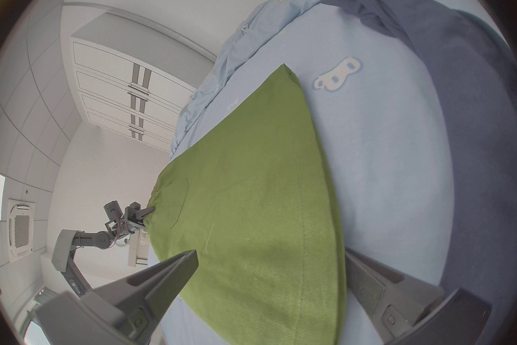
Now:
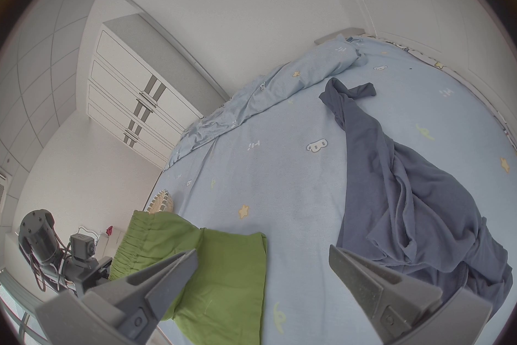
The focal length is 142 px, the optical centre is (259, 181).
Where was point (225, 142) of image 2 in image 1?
[209, 113]
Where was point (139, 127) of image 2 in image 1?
[141, 119]
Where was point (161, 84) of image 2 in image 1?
[146, 69]
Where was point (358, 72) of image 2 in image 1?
out of view
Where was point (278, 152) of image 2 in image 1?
hidden
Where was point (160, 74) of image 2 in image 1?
[142, 59]
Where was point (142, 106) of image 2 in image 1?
[136, 98]
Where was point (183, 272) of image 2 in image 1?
on the gripper
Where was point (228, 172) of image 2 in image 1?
hidden
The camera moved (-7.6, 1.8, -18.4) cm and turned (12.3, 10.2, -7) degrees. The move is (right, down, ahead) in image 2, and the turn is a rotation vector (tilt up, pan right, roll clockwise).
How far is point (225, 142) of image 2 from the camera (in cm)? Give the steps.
Match in image 1: (209, 113)
Lens distortion: too large to triangulate
Estimated depth: about 64.7 cm
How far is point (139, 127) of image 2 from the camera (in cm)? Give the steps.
Match in image 1: (141, 119)
Lens distortion: too large to triangulate
Estimated depth: about 144.5 cm
